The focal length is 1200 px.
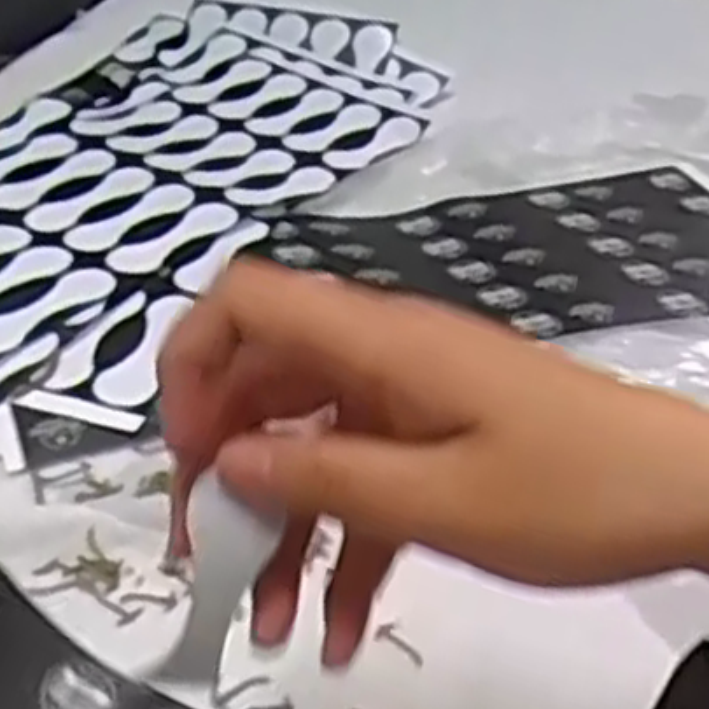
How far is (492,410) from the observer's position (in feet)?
0.860

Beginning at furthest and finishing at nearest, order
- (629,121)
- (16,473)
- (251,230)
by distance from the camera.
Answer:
(629,121) > (251,230) > (16,473)

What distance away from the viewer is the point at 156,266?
543mm

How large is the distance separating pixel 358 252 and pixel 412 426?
0.313 metres

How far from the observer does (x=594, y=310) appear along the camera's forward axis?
0.542 metres

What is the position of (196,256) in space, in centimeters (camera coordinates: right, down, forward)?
(-7.3, -4.5, 55.5)

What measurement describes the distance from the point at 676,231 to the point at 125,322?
288 millimetres

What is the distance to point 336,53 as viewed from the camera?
2.470 feet

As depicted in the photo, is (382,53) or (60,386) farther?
(382,53)

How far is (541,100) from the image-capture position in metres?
1.036

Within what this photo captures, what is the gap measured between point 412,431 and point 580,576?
47 mm

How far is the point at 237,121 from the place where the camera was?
26.85 inches

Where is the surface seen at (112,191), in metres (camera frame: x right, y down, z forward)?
(-0.121, -0.082, 0.597)

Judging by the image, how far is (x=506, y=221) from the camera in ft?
2.036

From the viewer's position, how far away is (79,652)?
1.274ft

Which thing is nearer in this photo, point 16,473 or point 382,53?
point 16,473

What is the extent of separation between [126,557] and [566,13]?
69.1 centimetres

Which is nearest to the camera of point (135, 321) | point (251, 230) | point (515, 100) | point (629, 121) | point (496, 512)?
point (496, 512)

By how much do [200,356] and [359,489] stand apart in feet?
0.157

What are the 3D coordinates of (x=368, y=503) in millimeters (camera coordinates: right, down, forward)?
(3, 32, 271)

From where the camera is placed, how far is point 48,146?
2.087 feet

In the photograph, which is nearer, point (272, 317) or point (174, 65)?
point (272, 317)

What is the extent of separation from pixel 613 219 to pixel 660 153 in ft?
0.286
